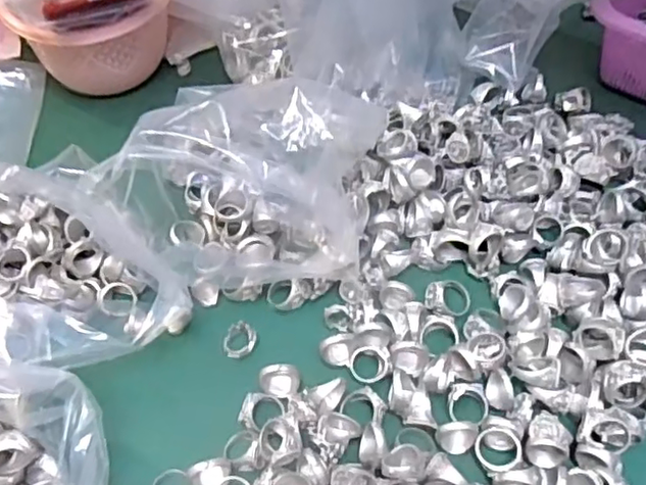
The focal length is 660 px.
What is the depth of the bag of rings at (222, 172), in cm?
50.1
